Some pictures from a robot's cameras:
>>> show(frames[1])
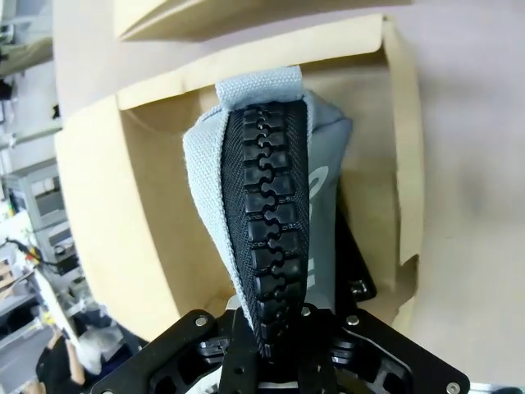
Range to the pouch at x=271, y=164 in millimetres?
85 mm
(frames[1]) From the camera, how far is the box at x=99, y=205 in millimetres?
260 mm
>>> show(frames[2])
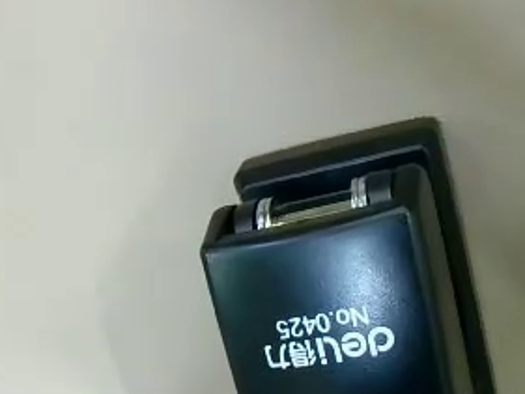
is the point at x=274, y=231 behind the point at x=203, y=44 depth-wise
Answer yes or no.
No
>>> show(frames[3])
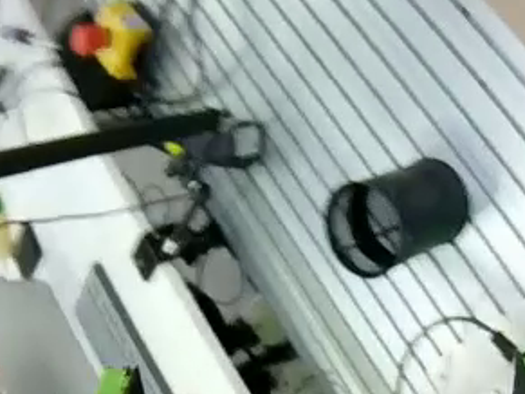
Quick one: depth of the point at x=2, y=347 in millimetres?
927 mm
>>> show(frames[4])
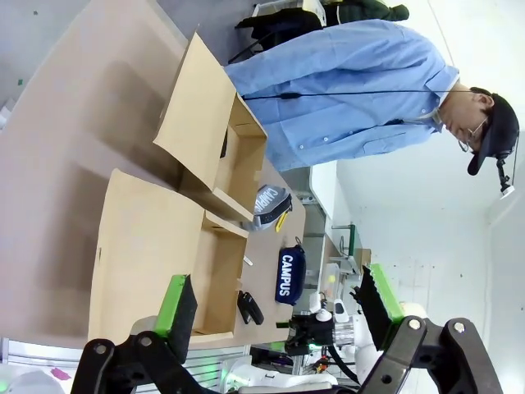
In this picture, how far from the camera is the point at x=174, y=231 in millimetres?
457 mm
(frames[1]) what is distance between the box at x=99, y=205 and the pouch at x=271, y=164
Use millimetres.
237 mm
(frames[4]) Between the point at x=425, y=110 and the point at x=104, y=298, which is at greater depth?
The point at x=425, y=110
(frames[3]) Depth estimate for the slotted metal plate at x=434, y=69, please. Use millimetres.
546 mm
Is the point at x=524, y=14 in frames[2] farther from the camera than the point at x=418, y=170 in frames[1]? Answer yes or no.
No
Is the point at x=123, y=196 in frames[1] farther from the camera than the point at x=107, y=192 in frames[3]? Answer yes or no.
No
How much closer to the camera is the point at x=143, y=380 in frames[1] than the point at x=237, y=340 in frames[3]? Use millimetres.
705 mm
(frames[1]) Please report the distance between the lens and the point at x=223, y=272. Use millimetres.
300 mm
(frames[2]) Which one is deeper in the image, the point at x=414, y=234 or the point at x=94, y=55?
The point at x=94, y=55
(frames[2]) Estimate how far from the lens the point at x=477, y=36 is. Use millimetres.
95 mm
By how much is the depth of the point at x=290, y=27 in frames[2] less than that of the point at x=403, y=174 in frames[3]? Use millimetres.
428 mm
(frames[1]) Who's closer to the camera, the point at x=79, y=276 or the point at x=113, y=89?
The point at x=113, y=89
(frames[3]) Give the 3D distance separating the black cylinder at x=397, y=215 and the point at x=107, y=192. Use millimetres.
474 mm
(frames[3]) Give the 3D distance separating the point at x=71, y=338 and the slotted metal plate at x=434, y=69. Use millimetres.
747 mm
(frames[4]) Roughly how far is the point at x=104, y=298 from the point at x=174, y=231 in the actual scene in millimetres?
161 mm
